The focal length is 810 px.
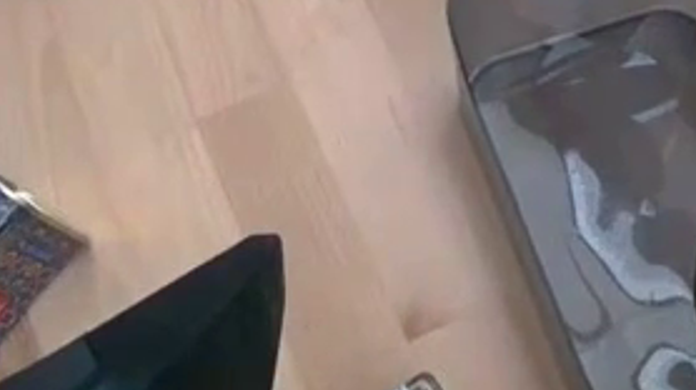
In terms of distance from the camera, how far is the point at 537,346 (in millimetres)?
335

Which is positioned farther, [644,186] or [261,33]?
[261,33]

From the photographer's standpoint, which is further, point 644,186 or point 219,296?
point 644,186

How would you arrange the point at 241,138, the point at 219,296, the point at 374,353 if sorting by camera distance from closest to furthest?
the point at 219,296, the point at 374,353, the point at 241,138

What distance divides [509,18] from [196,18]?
0.494 ft

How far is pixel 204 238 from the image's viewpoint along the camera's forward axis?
36.1cm

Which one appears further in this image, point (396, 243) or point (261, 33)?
point (261, 33)

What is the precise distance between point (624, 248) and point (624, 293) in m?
0.019

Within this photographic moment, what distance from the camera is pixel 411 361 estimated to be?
339mm

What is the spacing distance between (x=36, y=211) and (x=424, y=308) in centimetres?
15.6

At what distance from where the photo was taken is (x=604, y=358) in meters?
0.331

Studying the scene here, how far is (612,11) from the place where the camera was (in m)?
0.357

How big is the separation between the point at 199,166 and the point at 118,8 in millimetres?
92

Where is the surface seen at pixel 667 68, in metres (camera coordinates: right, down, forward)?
(0.148, -0.058, 0.361)

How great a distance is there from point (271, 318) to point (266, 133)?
27.8 centimetres

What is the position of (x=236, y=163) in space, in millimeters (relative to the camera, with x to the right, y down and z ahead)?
(-49, -14, 369)

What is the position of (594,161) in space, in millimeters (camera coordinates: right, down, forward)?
(110, -15, 353)

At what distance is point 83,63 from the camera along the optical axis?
39.0 cm

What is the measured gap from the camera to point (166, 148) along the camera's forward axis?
374mm

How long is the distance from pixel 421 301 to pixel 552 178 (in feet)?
0.258

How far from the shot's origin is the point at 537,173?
354mm

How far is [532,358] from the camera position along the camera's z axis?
1.095 feet

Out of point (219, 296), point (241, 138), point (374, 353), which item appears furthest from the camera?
point (241, 138)
